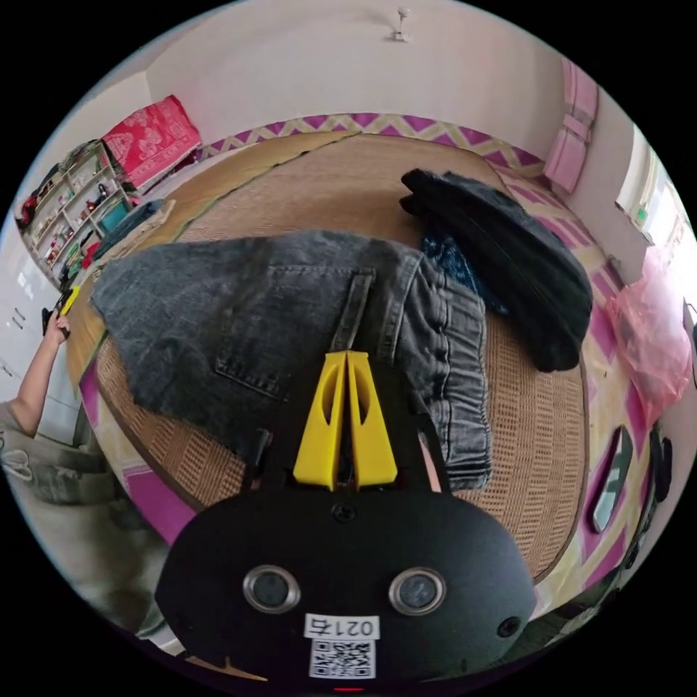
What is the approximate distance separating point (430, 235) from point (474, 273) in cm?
12.3

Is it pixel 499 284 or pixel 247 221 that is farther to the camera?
pixel 247 221

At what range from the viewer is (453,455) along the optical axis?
0.22m

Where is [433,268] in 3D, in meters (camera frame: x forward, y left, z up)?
(0.313, -0.137, 0.143)

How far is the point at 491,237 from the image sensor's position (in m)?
0.30

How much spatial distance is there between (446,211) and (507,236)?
0.14 m

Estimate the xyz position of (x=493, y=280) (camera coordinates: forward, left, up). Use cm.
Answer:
(33.2, -27.8, 14.4)

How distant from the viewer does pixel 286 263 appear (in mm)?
373

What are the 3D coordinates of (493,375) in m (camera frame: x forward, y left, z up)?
(0.307, -0.246, -0.037)

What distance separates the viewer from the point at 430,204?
1.189 ft

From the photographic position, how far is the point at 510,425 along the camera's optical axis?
26.9 centimetres

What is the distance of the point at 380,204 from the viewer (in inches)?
20.47

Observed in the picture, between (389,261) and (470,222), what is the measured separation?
20.0cm

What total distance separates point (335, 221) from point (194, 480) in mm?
643

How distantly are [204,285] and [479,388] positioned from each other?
1.827 ft

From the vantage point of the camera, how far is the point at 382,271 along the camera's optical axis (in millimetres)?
333

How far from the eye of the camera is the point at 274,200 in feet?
1.81

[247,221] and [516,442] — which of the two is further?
[247,221]

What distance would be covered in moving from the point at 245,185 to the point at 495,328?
105.6 centimetres

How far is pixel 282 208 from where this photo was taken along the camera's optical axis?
523 mm
